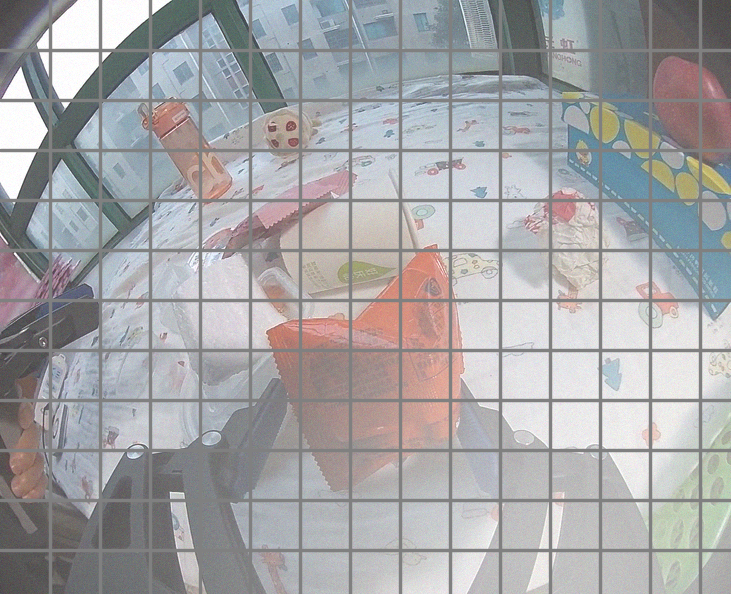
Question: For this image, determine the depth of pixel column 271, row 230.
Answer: about 17.9cm

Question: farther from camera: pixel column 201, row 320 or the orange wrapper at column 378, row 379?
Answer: pixel column 201, row 320

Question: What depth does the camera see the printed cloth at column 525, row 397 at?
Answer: about 11.9cm

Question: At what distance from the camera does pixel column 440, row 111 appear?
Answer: about 36.9cm

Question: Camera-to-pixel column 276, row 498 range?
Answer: about 12.5cm

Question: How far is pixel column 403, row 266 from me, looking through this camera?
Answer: about 16.1cm

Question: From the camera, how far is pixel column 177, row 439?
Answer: about 16.7cm

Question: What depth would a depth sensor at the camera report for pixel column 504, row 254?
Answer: about 17.5cm

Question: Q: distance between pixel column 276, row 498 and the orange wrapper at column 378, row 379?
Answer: about 10.1cm

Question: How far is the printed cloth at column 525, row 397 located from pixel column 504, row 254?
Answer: about 10.0cm

